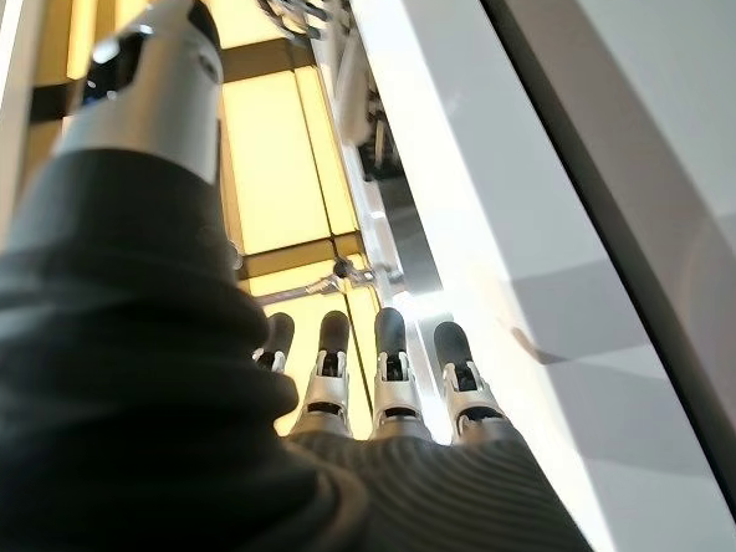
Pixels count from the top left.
From the camera, how far is pixel x=364, y=228? Tell me briefly.
=> Looking through the camera, pixel x=364, y=228 is about 75.9 cm away.
Estimate depth: pixel x=318, y=69. Tell me briefly.
=> Looking through the camera, pixel x=318, y=69 is about 99.2 cm away.
distance pixel x=352, y=158 and pixel x=300, y=240
Tell me briefly.
=> The Euclidean distance from pixel x=352, y=158 to pixel x=300, y=240 measures 21.1 cm.
So how far is pixel x=318, y=69 from pixel x=290, y=303? Tell me briefly.
=> The estimated distance from pixel x=290, y=303 to pixel x=318, y=69 is 64.2 cm.
What's the z-distance of pixel x=352, y=158 from the camera? Tell me briefly.
=> From the lens, pixel x=352, y=158 is about 78.2 cm away.
Does pixel x=328, y=126 or pixel x=290, y=303 sit farther from the camera? Tell me briefly.
=> Looking at pixel x=328, y=126 and pixel x=290, y=303, the one further back is pixel x=328, y=126.
Depth estimate for pixel x=259, y=138, please. Tell me briefly.
=> The depth of pixel x=259, y=138 is 93.0 cm.
Find the depth of pixel x=300, y=240. Tell me briefly.
=> Pixel x=300, y=240 is at a depth of 84.0 cm.
